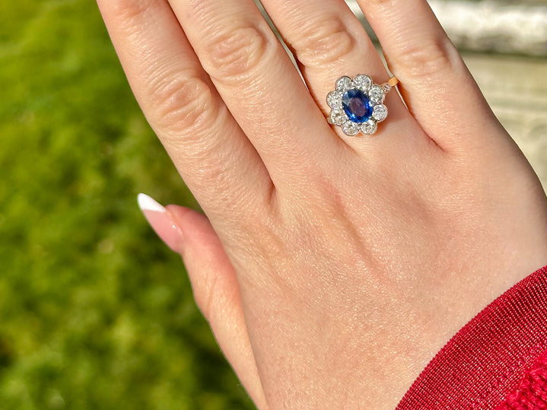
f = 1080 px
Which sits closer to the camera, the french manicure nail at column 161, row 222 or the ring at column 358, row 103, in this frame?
the ring

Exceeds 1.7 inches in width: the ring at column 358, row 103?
no

